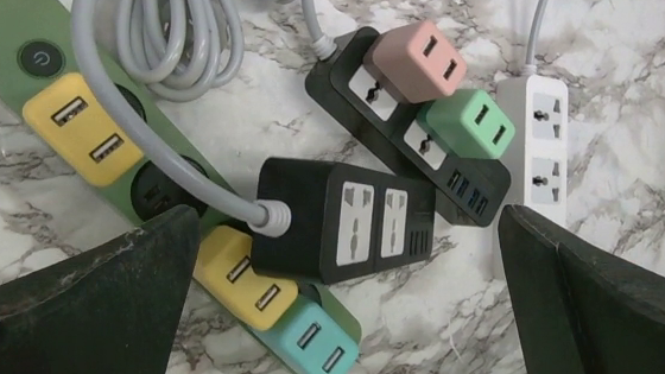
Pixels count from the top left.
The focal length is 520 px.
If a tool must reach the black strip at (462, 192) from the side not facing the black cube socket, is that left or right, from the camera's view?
right
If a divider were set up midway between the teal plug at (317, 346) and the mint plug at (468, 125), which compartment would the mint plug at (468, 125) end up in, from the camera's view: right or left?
right
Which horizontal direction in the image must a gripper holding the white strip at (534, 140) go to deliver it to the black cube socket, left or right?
left
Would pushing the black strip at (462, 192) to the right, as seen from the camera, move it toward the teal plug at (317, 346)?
no
